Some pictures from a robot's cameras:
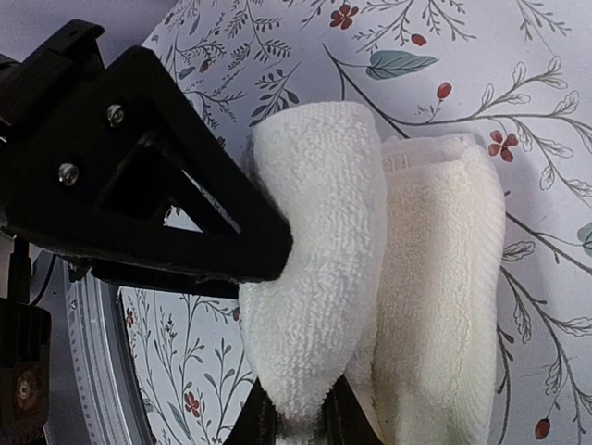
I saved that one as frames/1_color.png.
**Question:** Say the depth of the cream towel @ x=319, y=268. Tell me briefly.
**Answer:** The cream towel @ x=319, y=268 sits 7.8 centimetres from the camera.

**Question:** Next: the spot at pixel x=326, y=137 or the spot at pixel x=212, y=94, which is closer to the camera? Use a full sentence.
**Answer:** Depth-wise, of the spot at pixel x=326, y=137 and the spot at pixel x=212, y=94, the nearer is the spot at pixel x=326, y=137.

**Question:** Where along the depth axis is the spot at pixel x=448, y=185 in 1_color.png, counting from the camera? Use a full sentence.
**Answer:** The spot at pixel x=448, y=185 in 1_color.png has a depth from the camera of 10.2 centimetres.

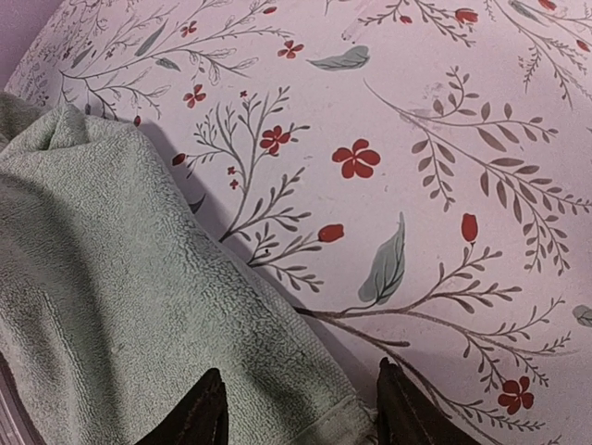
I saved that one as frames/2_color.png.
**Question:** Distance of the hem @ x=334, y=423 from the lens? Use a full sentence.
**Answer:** By my estimate, the hem @ x=334, y=423 is 9.0 centimetres from the camera.

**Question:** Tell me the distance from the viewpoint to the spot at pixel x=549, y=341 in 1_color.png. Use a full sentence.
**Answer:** Along the camera's viewing axis, the spot at pixel x=549, y=341 in 1_color.png is 7.5 centimetres out.

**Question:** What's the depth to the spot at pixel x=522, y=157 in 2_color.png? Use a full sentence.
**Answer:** The image puts the spot at pixel x=522, y=157 in 2_color.png at a depth of 9.4 centimetres.

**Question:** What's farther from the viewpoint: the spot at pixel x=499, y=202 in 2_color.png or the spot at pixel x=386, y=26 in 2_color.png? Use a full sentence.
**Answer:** Comparing how far the spot at pixel x=499, y=202 in 2_color.png and the spot at pixel x=386, y=26 in 2_color.png are from the camera, the farther is the spot at pixel x=386, y=26 in 2_color.png.

